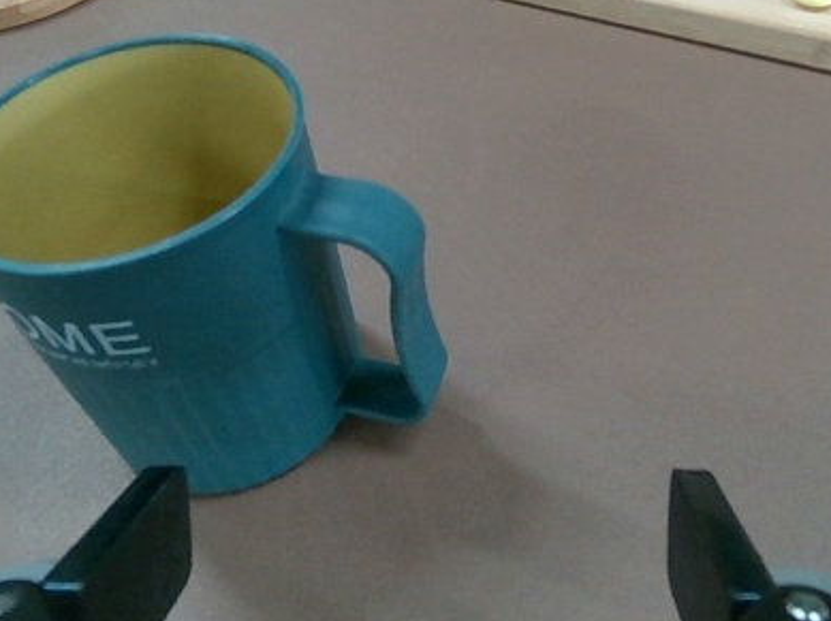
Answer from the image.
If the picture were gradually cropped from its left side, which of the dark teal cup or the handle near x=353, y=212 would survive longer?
the handle

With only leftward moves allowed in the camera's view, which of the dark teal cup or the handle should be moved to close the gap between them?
the handle

